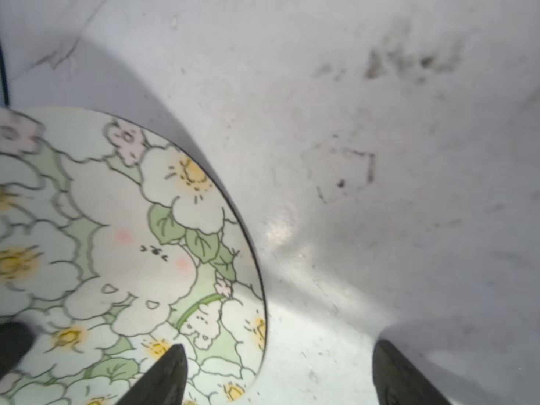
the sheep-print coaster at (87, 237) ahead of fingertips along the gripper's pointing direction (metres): 0.036
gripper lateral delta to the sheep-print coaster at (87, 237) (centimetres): 9.0 left
